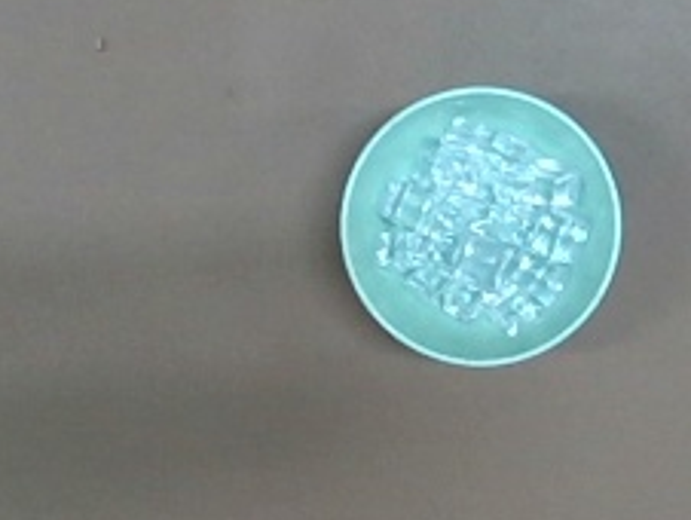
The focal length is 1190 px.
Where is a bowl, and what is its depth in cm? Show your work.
Pixel: (402, 148)
Endpoints: (340, 226), (619, 226)
Apparent size = 619 − 340 = 279 px
Actual size ≈ 13.7 cm
Distance = focal length × actual size ÷ apparent size = 1190 × 13.7 ÷ 279 = 58.4 cm
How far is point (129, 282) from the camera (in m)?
0.625
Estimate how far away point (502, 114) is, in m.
0.592
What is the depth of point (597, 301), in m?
0.571
